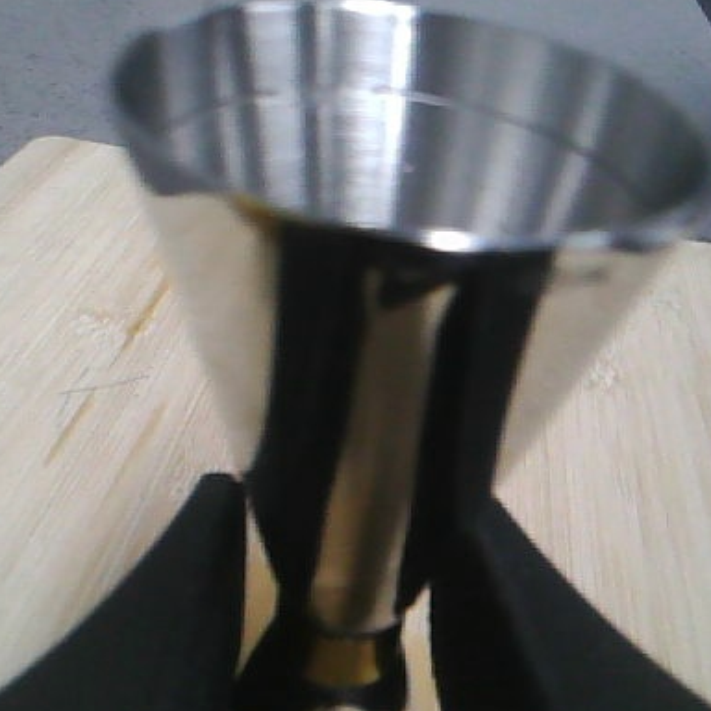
gap between jaw tips and the jigger @ column 411, row 191 (centimetres)? Reply in plain English. 5 cm from the fingertips.
